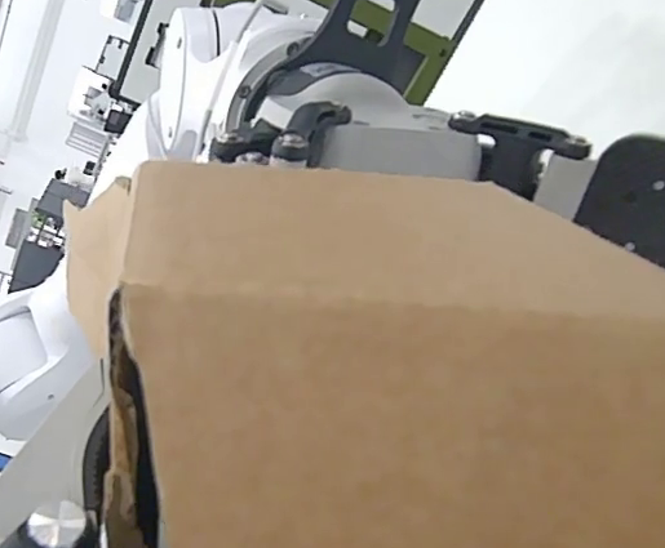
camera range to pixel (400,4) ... 263 millimeters
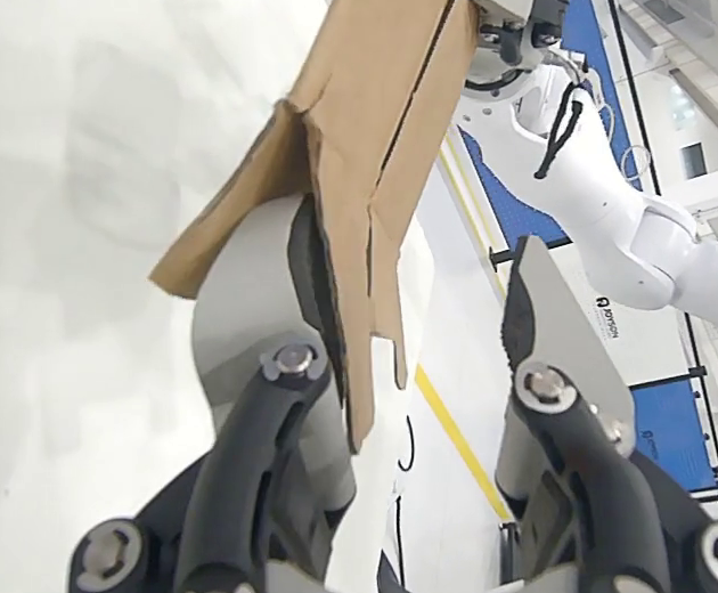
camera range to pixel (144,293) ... 307 millimeters
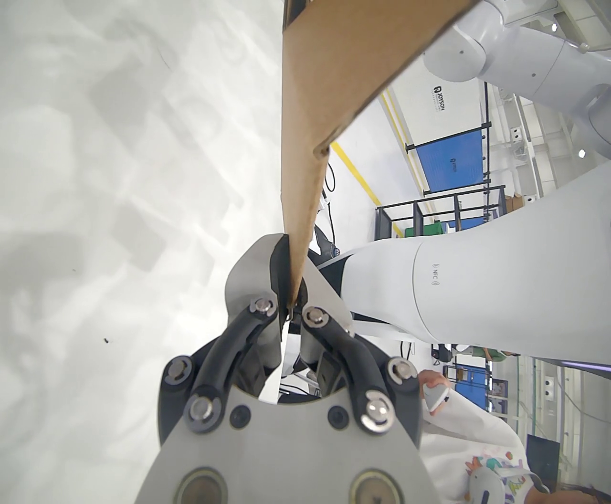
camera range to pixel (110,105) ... 196 millimeters
